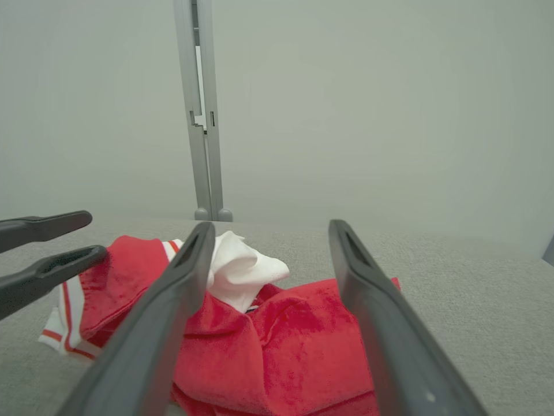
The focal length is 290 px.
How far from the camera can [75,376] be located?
0.691ft

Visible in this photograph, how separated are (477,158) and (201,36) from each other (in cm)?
71.3

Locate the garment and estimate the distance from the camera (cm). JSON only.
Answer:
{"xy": [290, 340], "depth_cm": 20.0}

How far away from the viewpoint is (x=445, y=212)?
2.544 feet

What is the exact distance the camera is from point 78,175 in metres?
0.765

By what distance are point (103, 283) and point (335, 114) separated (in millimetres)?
632

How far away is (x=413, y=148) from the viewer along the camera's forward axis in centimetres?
70.7

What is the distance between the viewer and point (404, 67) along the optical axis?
2.082 feet

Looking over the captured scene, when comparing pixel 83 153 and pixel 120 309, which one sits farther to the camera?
pixel 83 153

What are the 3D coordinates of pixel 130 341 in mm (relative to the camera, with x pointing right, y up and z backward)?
(-32, -29, -60)

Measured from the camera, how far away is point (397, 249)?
40.4 cm

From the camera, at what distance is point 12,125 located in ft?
2.332

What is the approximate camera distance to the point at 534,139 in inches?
27.12

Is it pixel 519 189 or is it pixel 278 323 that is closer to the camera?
pixel 278 323

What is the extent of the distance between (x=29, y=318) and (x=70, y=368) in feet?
0.290

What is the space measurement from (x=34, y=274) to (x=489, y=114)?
0.849 m

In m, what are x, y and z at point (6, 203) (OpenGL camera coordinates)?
(-0.835, 0.015, -0.811)

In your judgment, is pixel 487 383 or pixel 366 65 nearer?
pixel 487 383
